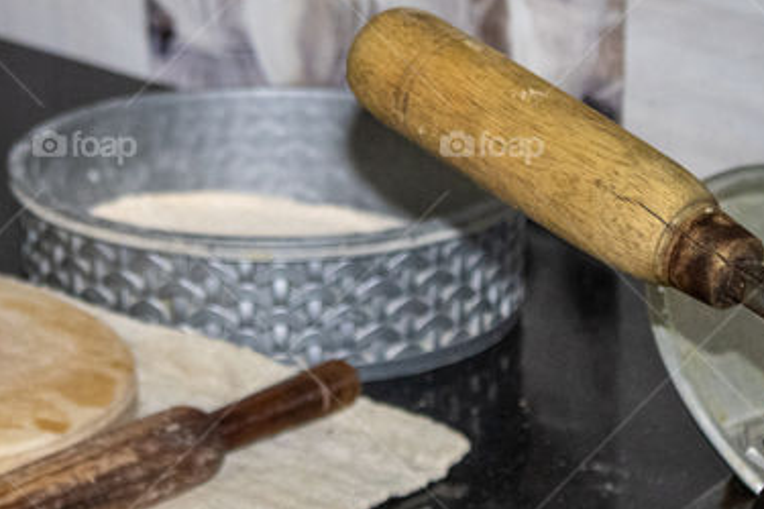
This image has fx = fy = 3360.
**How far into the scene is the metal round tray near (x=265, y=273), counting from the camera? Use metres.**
Depth: 1.442 m.

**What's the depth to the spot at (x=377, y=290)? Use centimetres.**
Estimated at 144.5 cm.

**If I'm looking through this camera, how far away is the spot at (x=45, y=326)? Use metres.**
About 1.437 m.

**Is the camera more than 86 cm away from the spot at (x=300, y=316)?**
Yes

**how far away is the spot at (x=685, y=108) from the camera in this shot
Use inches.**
Looks like 61.9 in.

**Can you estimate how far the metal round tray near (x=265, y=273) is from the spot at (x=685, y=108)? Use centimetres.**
~25.4 cm

